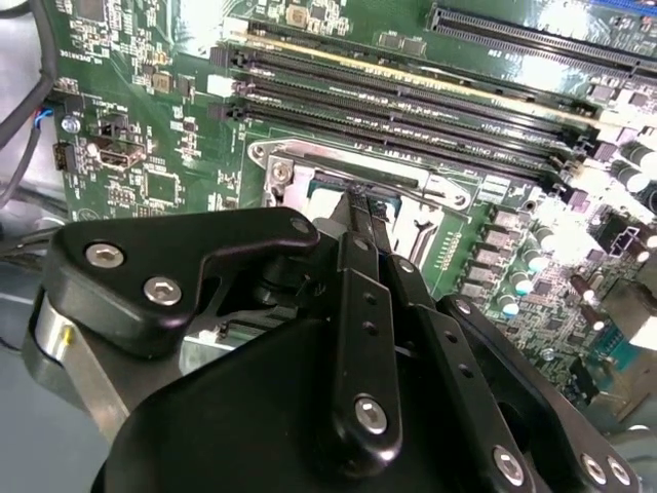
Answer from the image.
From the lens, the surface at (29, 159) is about 16.0cm away.
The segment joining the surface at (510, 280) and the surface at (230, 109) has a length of 15.6cm.
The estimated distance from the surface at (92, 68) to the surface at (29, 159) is 4.7cm.
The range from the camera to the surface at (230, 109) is 16.4cm.
